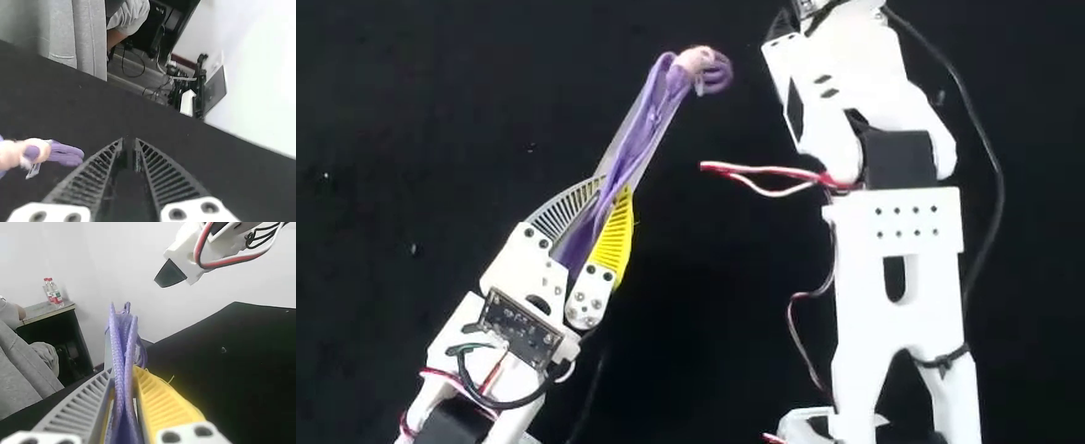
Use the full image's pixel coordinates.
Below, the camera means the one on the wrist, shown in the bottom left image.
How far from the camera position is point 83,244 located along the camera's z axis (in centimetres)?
138.8

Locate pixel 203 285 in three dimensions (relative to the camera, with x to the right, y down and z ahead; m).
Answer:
(0.257, -0.192, 0.891)

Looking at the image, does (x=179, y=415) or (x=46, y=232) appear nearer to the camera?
(x=179, y=415)

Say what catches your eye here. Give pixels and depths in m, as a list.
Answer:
- pouch (123, 356): 0.124 m

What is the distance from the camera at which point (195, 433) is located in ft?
0.244

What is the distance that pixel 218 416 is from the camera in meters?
0.337

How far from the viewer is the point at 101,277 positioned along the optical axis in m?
1.449

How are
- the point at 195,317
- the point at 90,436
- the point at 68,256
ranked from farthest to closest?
the point at 68,256 > the point at 195,317 > the point at 90,436

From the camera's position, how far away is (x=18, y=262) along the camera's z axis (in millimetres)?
1301

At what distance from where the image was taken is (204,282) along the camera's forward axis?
0.882 meters

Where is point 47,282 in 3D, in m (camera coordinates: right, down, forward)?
(-0.623, -0.314, 1.377)

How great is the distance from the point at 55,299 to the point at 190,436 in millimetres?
1510

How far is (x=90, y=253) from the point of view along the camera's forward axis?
56.14 inches

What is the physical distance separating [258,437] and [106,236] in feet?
4.020

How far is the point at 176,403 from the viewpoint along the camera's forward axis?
0.094 m

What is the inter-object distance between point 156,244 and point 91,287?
0.673 metres

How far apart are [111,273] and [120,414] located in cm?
131.5

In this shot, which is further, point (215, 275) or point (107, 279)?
point (107, 279)
